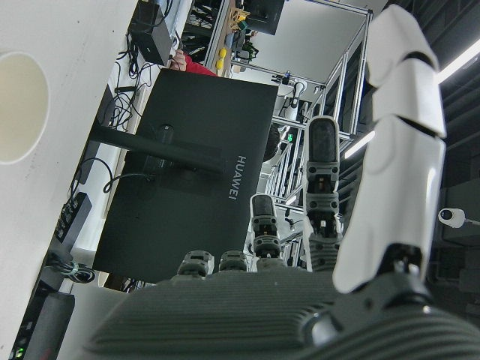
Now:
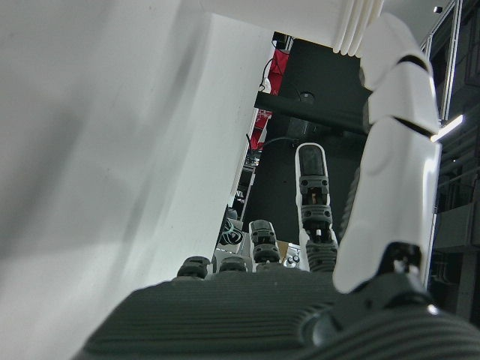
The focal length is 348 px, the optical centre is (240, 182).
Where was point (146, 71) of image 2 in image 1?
out of view
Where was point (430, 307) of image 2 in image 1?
on the gripper
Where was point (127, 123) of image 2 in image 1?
out of view
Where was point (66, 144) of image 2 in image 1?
out of view
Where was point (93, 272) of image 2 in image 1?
out of view
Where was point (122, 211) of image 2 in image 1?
out of view
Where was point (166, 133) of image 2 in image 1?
out of view
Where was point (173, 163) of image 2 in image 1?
out of view
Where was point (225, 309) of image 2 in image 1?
on the gripper
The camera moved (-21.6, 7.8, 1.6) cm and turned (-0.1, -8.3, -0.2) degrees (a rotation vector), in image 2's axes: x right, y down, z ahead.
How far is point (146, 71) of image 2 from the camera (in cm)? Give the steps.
In image 1: out of view, so can't triangulate
Depth by eye ≈ 20.1 cm
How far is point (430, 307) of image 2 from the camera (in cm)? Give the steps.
In image 1: it moves with the camera, so can't triangulate
Depth by eye ≈ 6.7 cm
